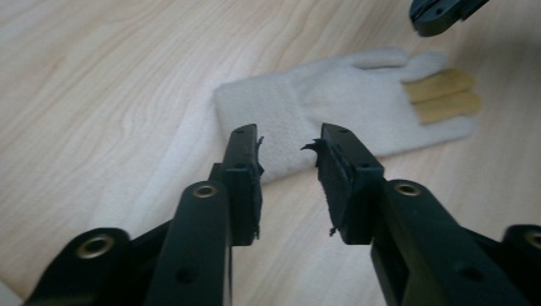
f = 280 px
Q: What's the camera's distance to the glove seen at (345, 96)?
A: 20.8 cm
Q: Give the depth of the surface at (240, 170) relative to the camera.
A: 8.0 cm
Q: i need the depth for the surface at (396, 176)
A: 19.8 cm
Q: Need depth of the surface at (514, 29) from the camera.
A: 27.4 cm
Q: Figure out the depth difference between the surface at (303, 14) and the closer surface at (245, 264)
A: 8.4 cm
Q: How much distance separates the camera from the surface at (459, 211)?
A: 19.4 cm
